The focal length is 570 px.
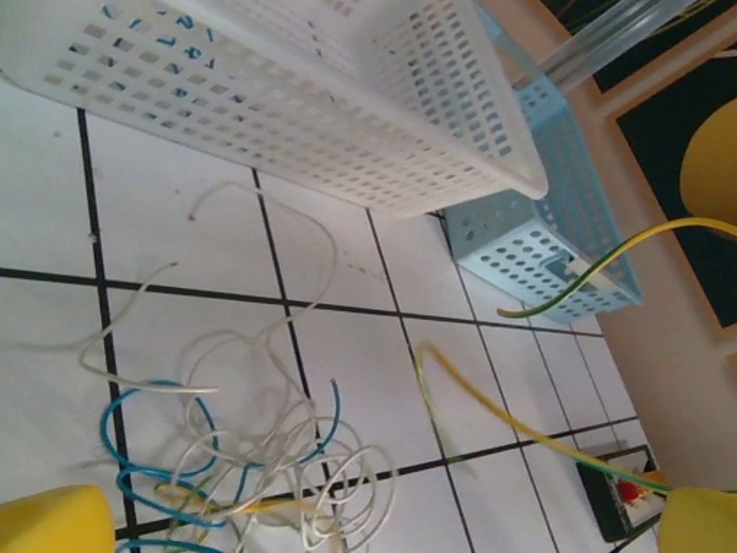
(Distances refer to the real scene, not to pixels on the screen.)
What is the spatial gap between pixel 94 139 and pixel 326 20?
0.923 feet

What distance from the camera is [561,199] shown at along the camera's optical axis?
650mm

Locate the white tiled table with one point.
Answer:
(2,217)

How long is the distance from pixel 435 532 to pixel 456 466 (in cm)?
5.1

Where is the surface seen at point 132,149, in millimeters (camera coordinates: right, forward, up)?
(-115, 284, 62)

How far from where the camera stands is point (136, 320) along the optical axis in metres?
0.242

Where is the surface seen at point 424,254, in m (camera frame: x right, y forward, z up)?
(0.044, 0.448, 0.017)

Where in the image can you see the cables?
(241, 497)

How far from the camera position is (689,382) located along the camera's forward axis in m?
0.668

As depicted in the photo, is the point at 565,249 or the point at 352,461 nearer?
the point at 352,461

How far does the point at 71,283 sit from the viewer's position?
0.229 metres

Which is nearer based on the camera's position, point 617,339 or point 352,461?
point 352,461

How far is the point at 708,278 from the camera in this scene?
67.3cm

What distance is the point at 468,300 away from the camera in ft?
1.534

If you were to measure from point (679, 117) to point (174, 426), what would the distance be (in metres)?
0.730

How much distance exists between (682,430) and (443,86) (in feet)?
1.653

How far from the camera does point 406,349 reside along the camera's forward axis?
0.373 metres

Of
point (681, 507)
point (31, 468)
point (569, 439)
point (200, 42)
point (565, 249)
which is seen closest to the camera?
point (681, 507)

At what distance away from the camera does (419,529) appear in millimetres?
305
